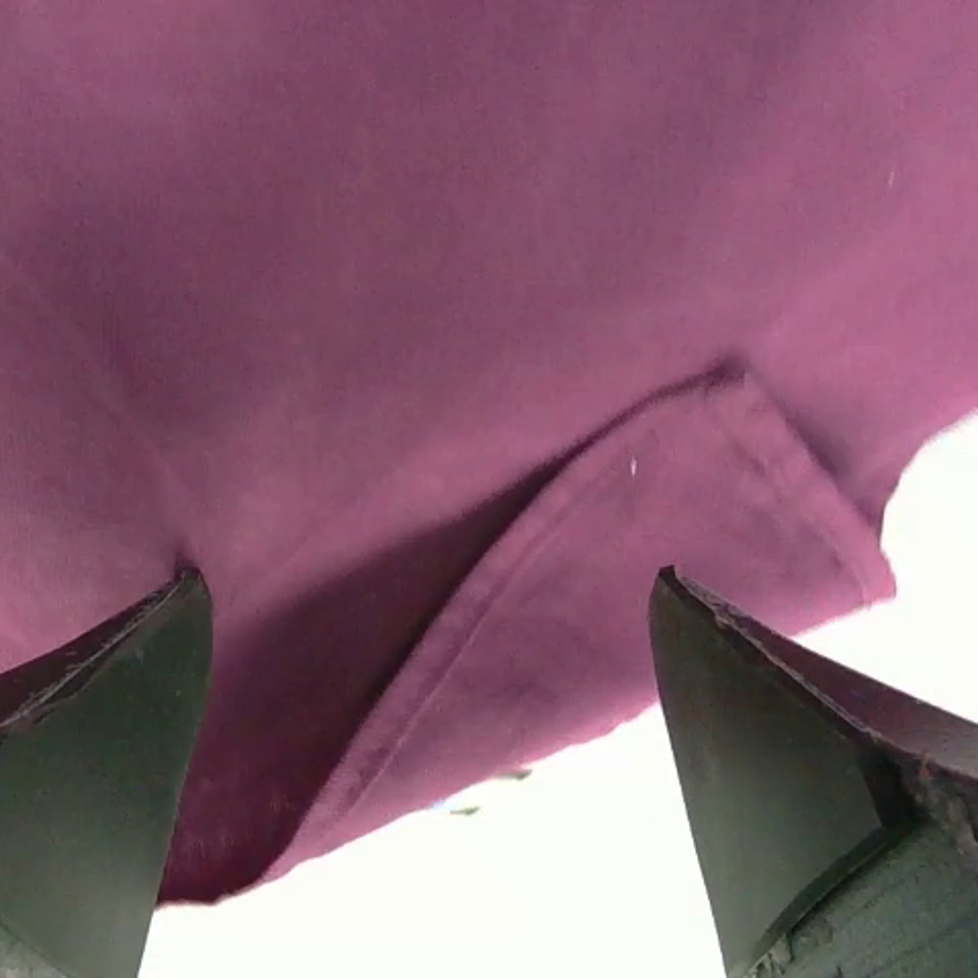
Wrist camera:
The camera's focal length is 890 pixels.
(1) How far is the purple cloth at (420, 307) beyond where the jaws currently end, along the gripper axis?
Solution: 1.3 cm
